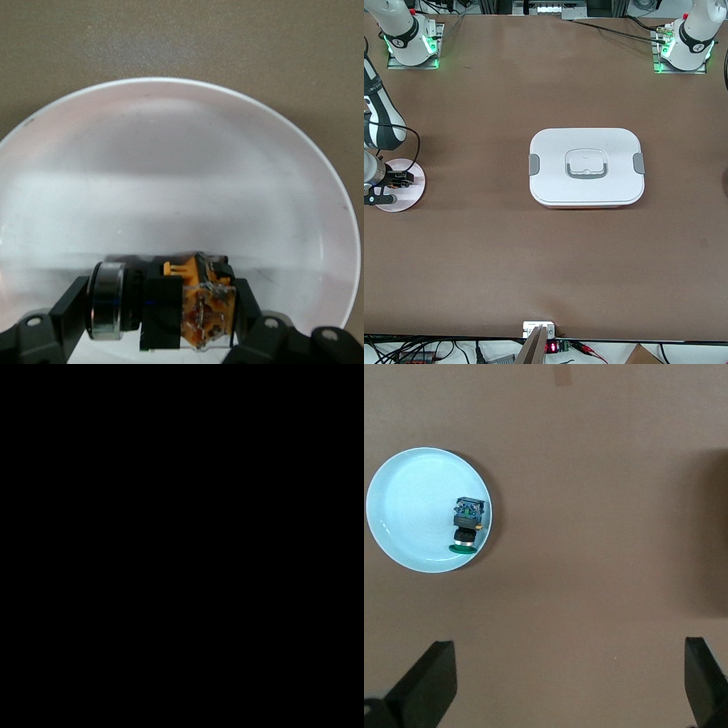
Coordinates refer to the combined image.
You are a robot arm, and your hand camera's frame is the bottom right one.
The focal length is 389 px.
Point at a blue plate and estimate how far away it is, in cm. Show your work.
Pixel: (409, 506)
Endpoints: (365, 506), (491, 513)
Apparent span = √((491 − 365)² + (513 − 506)²) = 126 px
Real span ≈ 18.5 cm
Depth = focal length × real span / apparent span = 389 × 18.5 / 126 = 57.1 cm
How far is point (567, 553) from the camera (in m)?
0.582
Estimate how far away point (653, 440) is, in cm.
55.7
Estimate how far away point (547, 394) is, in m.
0.552
